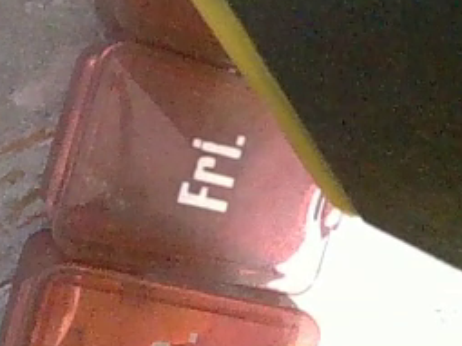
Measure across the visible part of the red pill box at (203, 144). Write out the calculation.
Real span ≈ 2.8 cm
Edge pixels: (174, 277), (220, 70)
Apparent span = sqrt((220 - 174)^2 + (277 - 70)^2) = 212 px
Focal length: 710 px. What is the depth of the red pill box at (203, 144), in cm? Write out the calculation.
Depth = focal length * real span / apparent span = 710 * 2.8 / 212 = 9.4 cm
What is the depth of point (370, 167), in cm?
6.3
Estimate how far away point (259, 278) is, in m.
0.10
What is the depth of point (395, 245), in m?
0.14
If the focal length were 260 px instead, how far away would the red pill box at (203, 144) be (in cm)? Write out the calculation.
Depth = focal length * real span / apparent span = 260 * 2.8 / 212 = 3.4 cm
